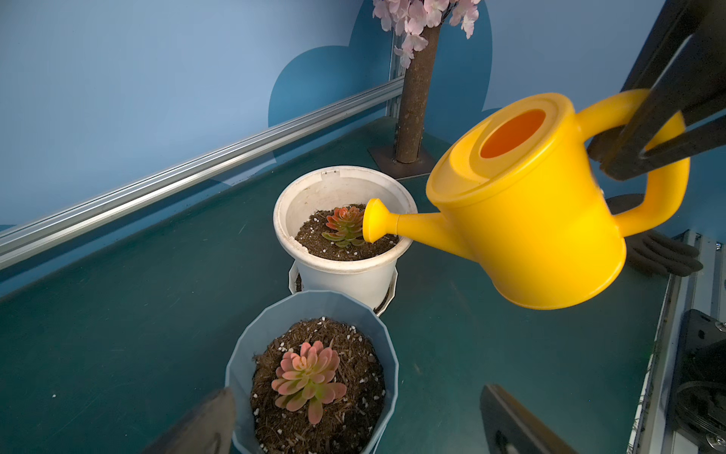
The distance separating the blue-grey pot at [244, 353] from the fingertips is 16.3 cm.
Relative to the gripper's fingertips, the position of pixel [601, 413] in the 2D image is lower.
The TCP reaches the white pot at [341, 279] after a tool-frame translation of 1.7 cm left, 6.0 cm down and 15.5 cm forward.
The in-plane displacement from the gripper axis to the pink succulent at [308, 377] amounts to 4.3 cm left and 10.8 cm down.
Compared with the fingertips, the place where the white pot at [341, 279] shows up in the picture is higher.
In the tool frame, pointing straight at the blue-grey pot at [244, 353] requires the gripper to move down.
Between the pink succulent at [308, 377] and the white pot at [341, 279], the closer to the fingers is the pink succulent.
